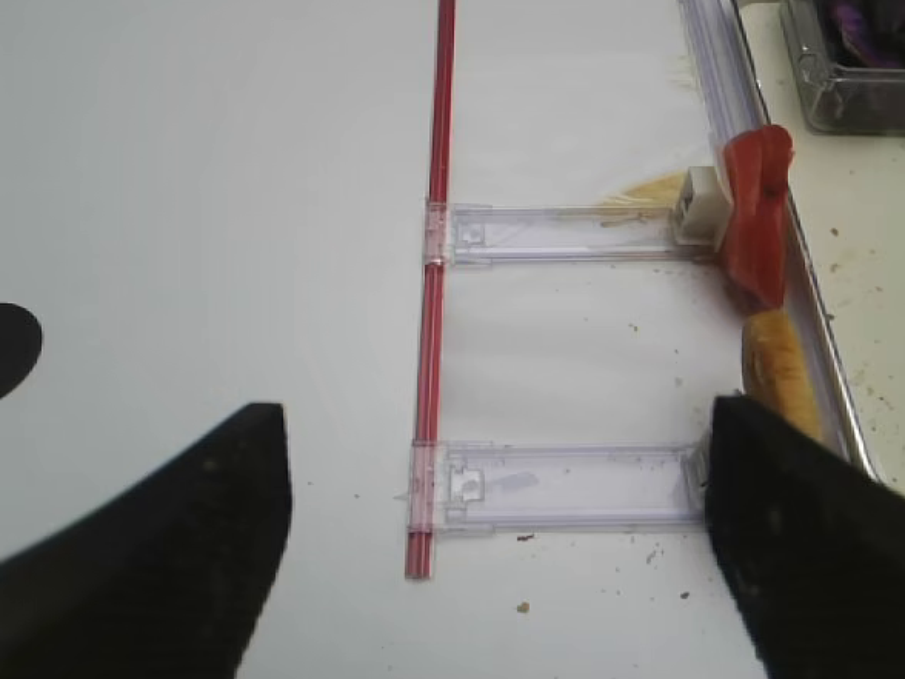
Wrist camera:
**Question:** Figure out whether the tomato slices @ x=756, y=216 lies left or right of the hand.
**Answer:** right

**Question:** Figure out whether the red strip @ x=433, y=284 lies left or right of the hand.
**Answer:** left

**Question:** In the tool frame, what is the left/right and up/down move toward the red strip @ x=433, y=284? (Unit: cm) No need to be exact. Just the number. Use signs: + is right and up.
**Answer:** -3, -8

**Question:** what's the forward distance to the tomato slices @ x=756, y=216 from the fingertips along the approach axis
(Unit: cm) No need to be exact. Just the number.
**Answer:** 23

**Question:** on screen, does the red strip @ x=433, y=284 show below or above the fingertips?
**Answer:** above

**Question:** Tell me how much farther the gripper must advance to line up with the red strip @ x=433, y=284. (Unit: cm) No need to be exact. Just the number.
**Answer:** 26

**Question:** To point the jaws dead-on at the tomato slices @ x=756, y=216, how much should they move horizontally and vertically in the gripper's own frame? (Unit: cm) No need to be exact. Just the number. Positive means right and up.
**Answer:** 12, -3

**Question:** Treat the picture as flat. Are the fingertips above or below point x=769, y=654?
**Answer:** above

